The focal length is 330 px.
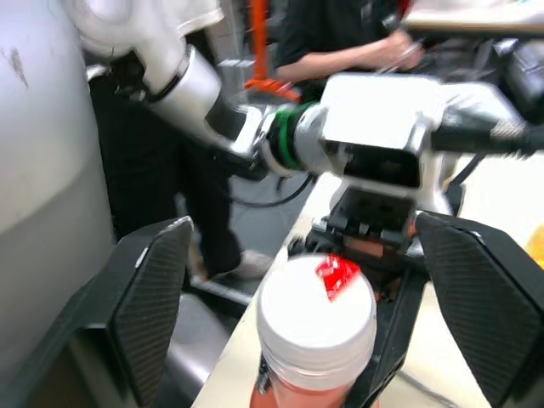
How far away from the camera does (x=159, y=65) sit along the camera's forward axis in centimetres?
26.1

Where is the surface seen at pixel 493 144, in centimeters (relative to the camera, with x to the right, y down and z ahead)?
(9.3, -2.3, 13.9)

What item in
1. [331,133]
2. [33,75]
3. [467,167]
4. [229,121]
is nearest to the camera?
[331,133]

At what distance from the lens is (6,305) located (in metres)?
0.194

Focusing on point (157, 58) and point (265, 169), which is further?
point (265, 169)

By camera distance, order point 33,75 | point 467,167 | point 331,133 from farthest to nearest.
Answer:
1. point 467,167
2. point 33,75
3. point 331,133

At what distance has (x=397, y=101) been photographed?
0.129 m

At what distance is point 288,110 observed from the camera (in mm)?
300

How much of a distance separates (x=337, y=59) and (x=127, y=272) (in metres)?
1.066

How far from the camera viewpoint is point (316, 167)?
0.285m

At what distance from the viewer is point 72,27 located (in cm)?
20.9

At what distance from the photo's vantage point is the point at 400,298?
149mm

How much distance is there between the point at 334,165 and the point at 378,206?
0.032 m

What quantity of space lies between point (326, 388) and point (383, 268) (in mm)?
70

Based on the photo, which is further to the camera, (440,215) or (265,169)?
(265,169)

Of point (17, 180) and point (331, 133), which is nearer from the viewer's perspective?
point (331, 133)

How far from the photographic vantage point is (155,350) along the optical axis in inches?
2.88

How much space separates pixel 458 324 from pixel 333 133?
0.276 feet

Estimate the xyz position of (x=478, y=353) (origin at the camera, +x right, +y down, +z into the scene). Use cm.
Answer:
(4.6, 3.4, 7.3)

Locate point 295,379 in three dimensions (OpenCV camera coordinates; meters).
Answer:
(0.007, 0.058, 0.107)

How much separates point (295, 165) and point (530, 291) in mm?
248

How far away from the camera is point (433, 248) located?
9.3 cm
